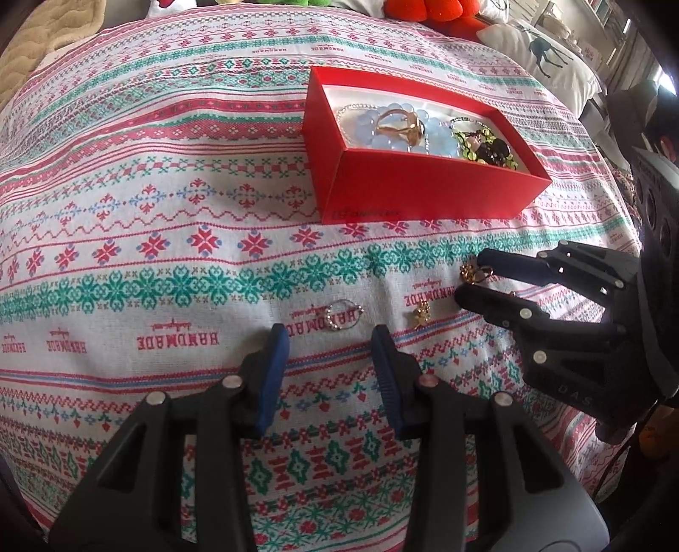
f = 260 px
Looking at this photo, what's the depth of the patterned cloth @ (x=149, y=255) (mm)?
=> I'd say 104 millimeters.
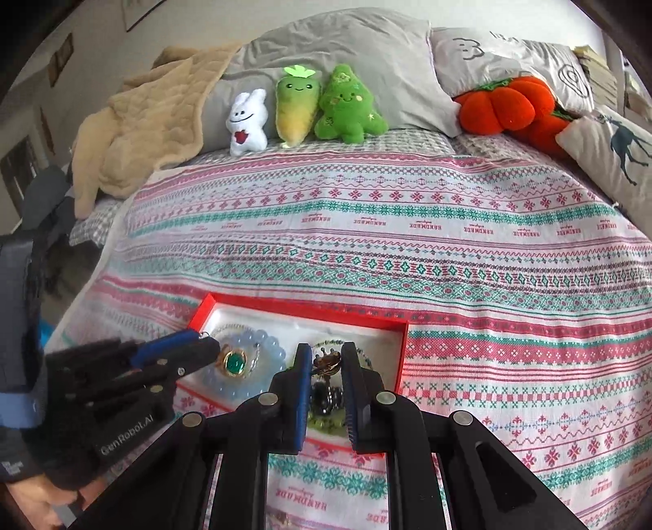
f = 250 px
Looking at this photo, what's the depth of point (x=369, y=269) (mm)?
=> I'd say 259 millimeters.
